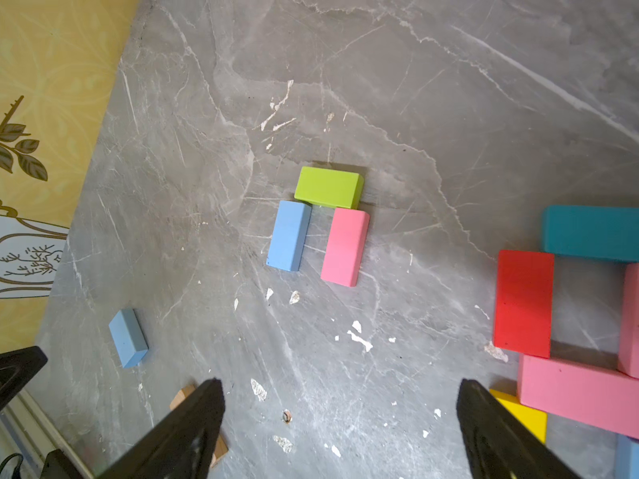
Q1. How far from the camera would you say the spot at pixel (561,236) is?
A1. 16.0 cm

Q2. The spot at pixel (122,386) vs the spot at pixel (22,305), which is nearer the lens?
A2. The spot at pixel (122,386)

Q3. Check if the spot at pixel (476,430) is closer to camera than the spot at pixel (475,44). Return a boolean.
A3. True

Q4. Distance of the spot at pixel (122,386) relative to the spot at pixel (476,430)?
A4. 40.1 cm

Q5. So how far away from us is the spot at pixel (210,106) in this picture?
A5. 34.3 cm

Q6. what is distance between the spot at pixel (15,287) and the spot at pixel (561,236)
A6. 70.1 cm

